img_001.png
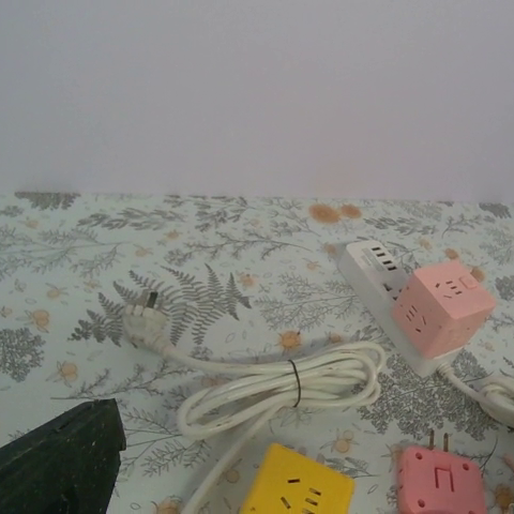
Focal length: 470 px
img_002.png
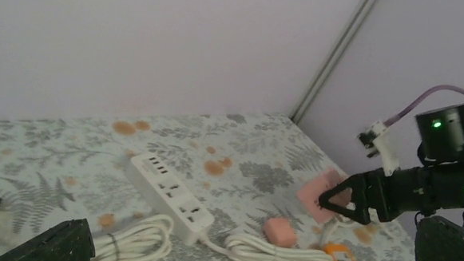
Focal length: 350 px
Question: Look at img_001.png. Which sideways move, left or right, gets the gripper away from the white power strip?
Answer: left

